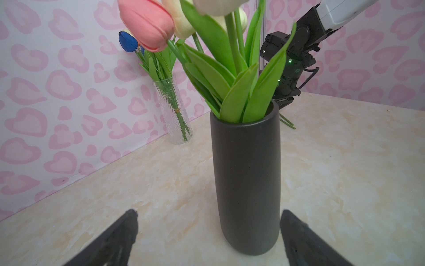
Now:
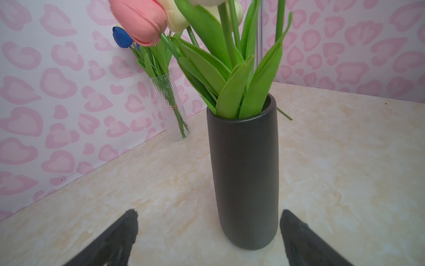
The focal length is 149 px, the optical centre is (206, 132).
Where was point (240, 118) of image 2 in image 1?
[244, 122]
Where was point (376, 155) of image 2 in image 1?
[378, 162]
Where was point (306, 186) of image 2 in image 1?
[307, 192]
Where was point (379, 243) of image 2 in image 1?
[382, 251]
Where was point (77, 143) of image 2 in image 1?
[80, 145]
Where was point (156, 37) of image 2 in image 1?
[163, 43]
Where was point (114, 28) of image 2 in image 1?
[120, 32]
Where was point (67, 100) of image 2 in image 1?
[72, 101]
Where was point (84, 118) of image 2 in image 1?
[88, 120]
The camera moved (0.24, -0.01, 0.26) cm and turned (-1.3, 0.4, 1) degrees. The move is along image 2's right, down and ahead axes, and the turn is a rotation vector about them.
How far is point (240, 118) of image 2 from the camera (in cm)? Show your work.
In image 1: (244, 122)
Lens distortion: small
Without the rotation = (244, 122) rotated by (1.3, -0.4, -1) degrees = (243, 118)
Shift in x = 243 - 240 = 3 px, too small to triangulate
Depth by eye ≈ 12.8 cm
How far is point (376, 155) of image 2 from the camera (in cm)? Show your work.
In image 1: (378, 162)
Lens distortion: small
Without the rotation = (378, 162) rotated by (1.3, -0.4, -1) degrees = (375, 155)
Shift in x = 375 - 376 = -1 px, too small to triangulate
Depth by eye ≈ 31.1 cm
